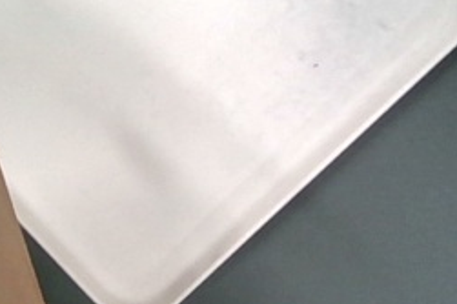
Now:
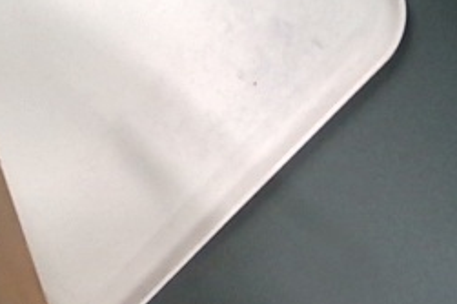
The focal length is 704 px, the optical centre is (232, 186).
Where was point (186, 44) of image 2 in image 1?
[245, 22]
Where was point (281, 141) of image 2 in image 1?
[340, 125]
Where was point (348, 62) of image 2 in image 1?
[414, 46]
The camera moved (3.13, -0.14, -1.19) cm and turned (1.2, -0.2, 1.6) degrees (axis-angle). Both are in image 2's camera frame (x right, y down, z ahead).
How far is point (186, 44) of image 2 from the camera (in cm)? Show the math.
Match in image 1: (245, 22)
Lens distortion: small
Without the rotation = (245, 22) rotated by (-1.2, 0.2, -1.6) degrees = (243, 37)
Disparity in x = 243 - 186 = 57 px
Pixels from centre = 243 - 232 = 11 px
Depth = (focal length * move right - pixels from centre * move ahead) / disparity = (704 * 3.13 - 11 * (-1.19)) / 57 = (2203.52 - (-13.09)) / 57 = 2216.61 / 57 = 38.9 cm
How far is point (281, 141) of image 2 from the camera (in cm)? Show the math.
Match in image 1: (340, 125)
Lens distortion: small
Without the rotation = (340, 125) rotated by (-1.2, 0.2, -1.6) degrees = (341, 137)
Disparity in x = 341 - 281 = 60 px
Pixels from centre = 341 - 232 = 109 px
Depth = (focal length * move right - pixels from centre * move ahead) / disparity = (704 * 3.13 - 109 * (-1.19)) / 60 = (2203.52 - (-129.71)) / 60 = 2333.23 / 60 = 38.9 cm
